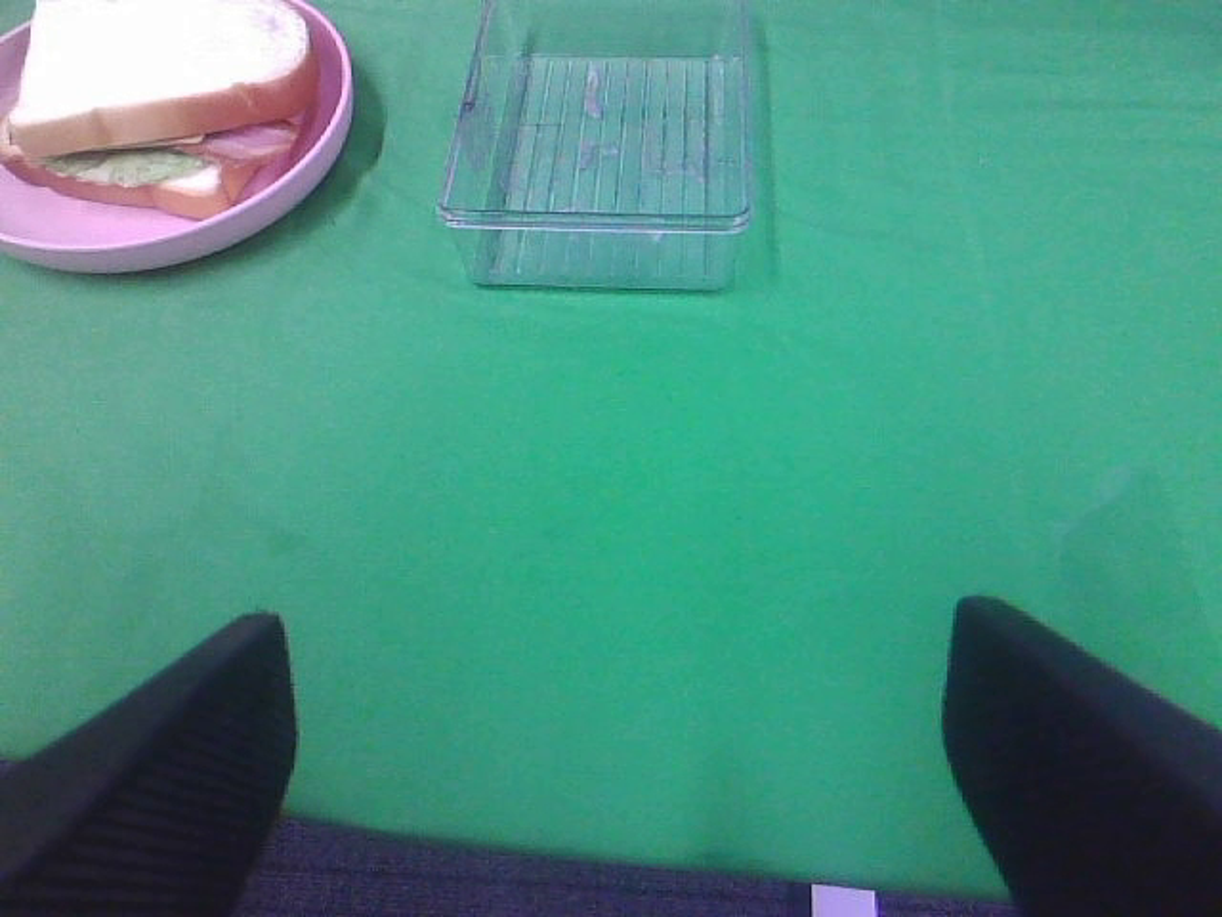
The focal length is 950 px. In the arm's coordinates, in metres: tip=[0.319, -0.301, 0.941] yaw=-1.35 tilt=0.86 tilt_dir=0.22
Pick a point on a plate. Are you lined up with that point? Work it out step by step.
Plate: at (52, 230)
Spot straight below the gripper: (592, 842)
Offset right in the picture ≈ -0.253 m
Offset up in the picture ≈ 0.269 m
Picture right, in the arm's axes = (cos(yaw), sin(yaw)) = (cos(-1.35), sin(-1.35)) = (0.219, -0.976)
Picture up, in the arm's axes = (-sin(yaw), cos(yaw)) = (0.976, 0.219)
Move = offset right × picture right + offset up × picture up = -0.253 × (0.219, -0.976) + 0.269 × (0.976, 0.219) = (0.207, 0.306) m
Target = tip + move = (0.319, -0.301) + (0.207, 0.306) = (0.526, 0.005) m
Distance to move = √(0.207² + 0.306²) = 0.369 m
Lined up (within 0.02 m)? 0.369 ≥ 0.02, so no
